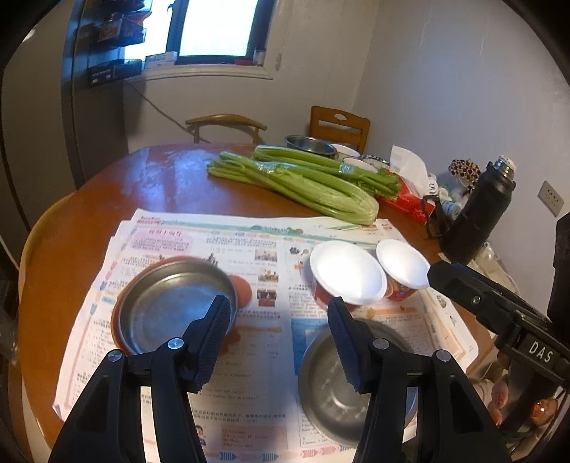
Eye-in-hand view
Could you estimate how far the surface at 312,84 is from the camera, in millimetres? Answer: Around 1152 millimetres
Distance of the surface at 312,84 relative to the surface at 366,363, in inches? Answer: Around 60.7 inches
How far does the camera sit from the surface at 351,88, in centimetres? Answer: Around 120.8 centimetres
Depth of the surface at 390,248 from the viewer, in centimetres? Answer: Around 34.1 centimetres
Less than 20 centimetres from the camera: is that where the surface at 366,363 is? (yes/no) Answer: Yes
